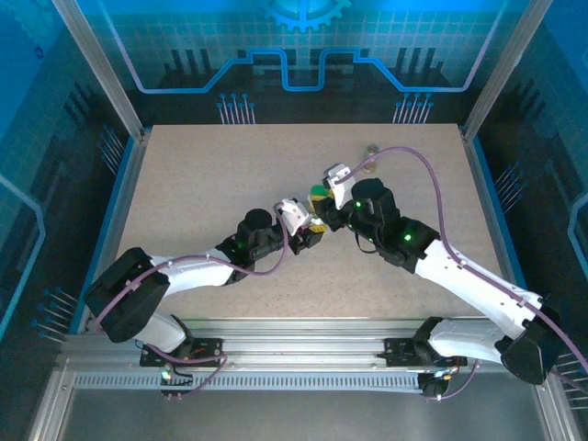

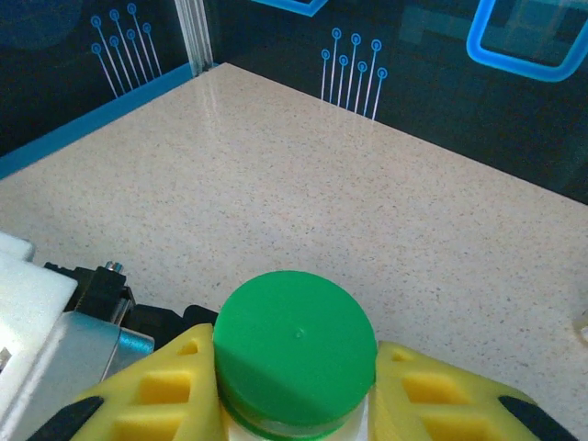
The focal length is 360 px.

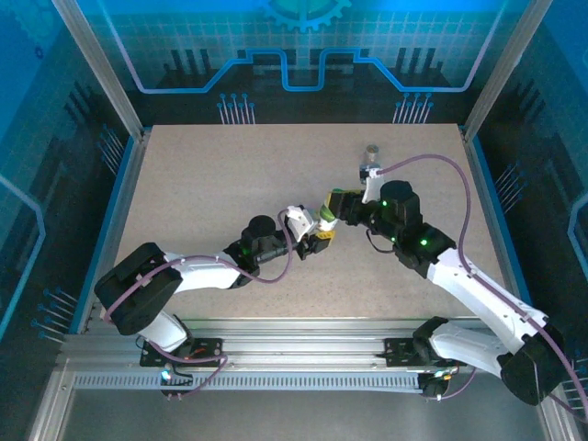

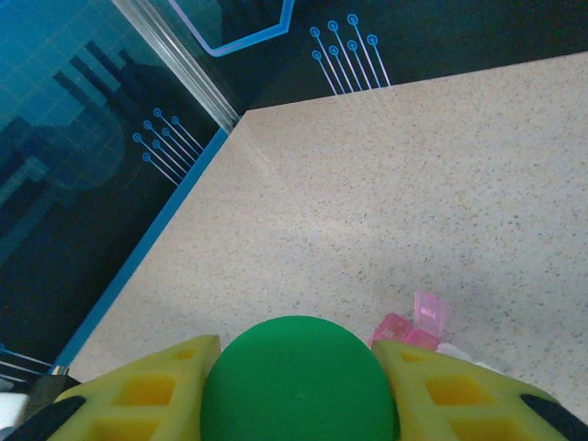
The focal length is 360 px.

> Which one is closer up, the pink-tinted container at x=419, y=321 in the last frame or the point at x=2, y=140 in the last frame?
pink-tinted container at x=419, y=321 in the last frame
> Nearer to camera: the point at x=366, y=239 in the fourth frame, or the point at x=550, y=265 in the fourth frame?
point at x=550, y=265 in the fourth frame
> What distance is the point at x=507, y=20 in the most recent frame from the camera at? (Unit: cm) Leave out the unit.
44.9
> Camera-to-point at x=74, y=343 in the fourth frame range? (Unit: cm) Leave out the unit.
66.8
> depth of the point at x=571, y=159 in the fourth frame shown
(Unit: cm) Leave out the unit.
36.7
